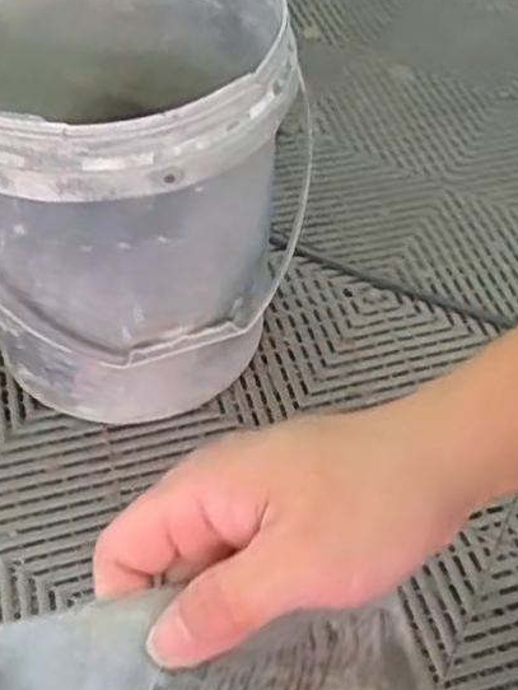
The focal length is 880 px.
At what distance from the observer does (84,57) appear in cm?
77.7

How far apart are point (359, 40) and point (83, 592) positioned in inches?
32.35

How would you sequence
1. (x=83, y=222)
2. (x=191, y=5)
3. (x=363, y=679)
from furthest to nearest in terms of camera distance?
1. (x=191, y=5)
2. (x=83, y=222)
3. (x=363, y=679)

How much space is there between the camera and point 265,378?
816mm

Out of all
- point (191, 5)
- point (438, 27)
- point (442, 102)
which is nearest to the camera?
point (191, 5)

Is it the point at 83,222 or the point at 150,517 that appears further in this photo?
the point at 83,222

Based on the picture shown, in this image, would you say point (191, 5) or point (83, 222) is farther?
point (191, 5)

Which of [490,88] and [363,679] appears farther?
[490,88]

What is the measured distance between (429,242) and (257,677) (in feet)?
2.381

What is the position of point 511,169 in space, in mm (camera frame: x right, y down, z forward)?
(296, -205, 1014)

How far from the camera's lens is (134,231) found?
0.588m

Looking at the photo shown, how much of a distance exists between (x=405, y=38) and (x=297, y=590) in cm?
106.6

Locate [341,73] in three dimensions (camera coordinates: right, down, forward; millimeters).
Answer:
(108, -352, 1126)

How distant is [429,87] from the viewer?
111.3cm

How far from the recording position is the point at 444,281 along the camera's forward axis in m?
0.891

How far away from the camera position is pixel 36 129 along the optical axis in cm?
51.8

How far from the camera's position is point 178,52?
0.772m

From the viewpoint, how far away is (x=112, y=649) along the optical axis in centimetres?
26.1

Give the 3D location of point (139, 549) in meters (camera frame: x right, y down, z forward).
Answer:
(-0.036, 0.061, 0.266)

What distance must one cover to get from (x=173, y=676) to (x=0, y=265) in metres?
0.443

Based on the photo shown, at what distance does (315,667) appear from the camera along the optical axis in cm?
26.2

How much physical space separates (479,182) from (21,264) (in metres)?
0.577

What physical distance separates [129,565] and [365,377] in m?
0.566
